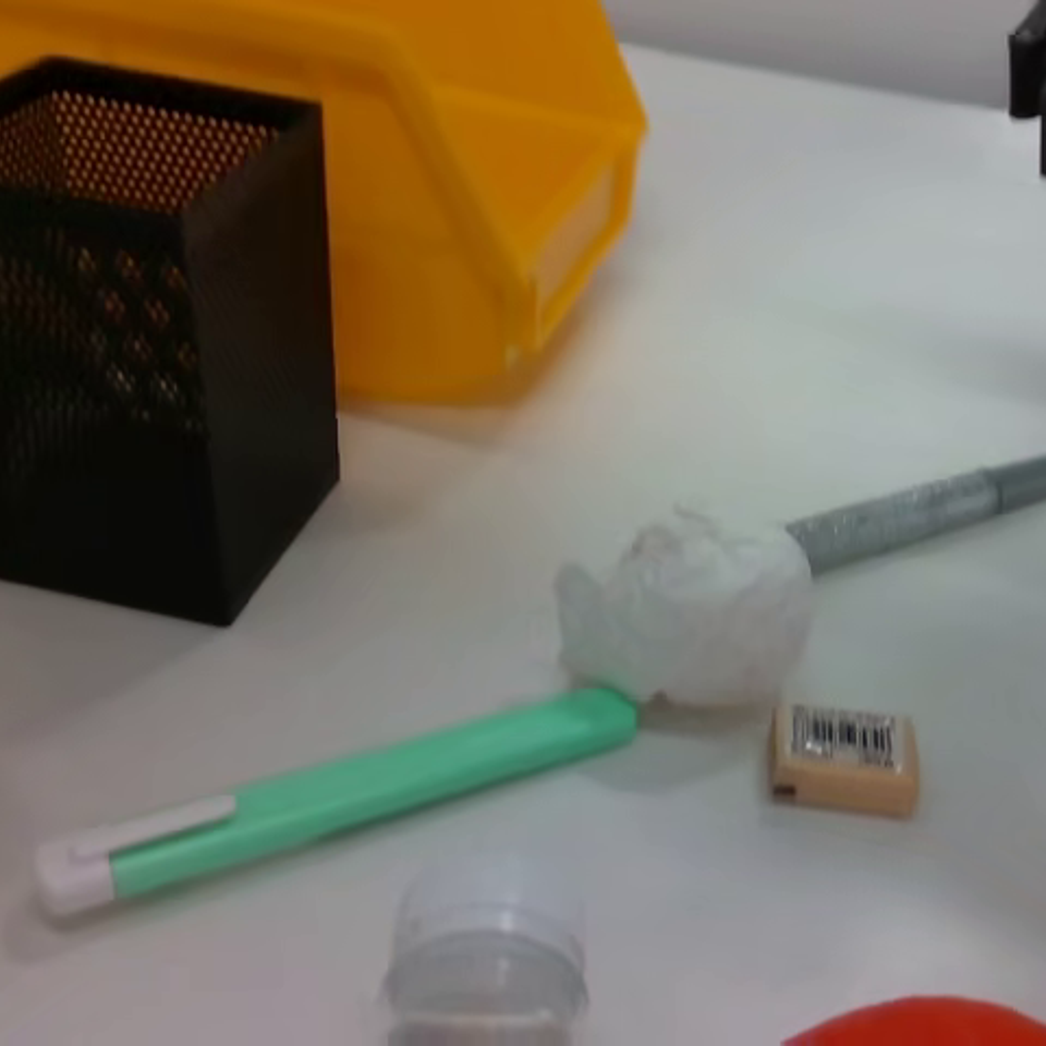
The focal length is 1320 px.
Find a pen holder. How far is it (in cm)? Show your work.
Position in the image: (155, 412)
Opposite edges: (153, 77), (153, 609)
Span in pixels = 609 - 77 = 532 px
Physical span ≈ 12.9 cm
Distance = focal length × physical span / span in pixels = 1320 × 12.9 / 532 = 32.0 cm
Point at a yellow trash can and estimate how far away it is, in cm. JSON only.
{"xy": [484, 125], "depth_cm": 47.9}
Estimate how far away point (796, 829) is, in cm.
29.5
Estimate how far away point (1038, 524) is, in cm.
40.3
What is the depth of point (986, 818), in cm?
30.4
